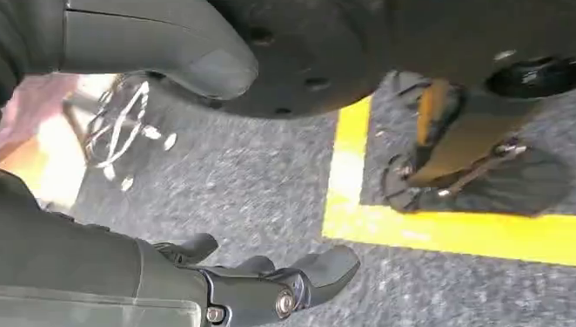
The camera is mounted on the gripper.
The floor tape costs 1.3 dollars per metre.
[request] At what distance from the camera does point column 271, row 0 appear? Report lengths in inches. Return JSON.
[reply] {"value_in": 3.9}
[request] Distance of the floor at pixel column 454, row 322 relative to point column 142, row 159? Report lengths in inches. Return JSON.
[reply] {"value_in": 33.5}
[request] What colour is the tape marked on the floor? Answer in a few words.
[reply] Bright yellow.
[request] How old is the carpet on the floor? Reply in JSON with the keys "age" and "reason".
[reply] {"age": null, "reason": "The photo can't show how old the carpet is."}
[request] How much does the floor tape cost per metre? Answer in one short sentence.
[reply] The floor tape costs 1.3 dollars per metre.
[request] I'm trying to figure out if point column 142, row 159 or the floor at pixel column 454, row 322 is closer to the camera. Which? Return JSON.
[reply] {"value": "floor at pixel column 454, row 322"}
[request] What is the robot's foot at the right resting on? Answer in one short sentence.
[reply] The robot's foot is resting on the carpeted floor.
